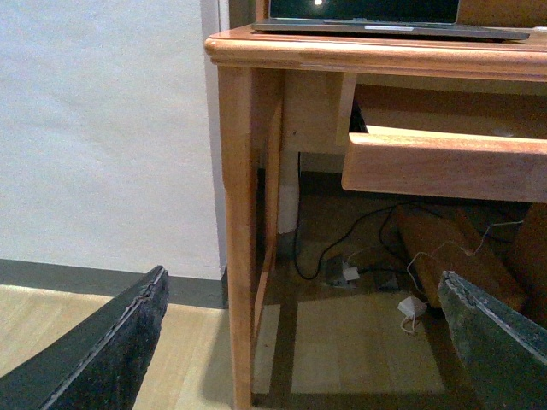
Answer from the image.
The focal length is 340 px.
Question: Give me the depth of the pale plank floor at <67, 307>. Use inches. (Use 'not visible' if it's out of view.)
Answer: Roughly 37.1 inches.

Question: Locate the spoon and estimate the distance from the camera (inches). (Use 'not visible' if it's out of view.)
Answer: not visible

Question: How far do you reckon the surface at <60, 98> is from the surface at <177, 342> (inches)?
Answer: That's roughly 24.5 inches.

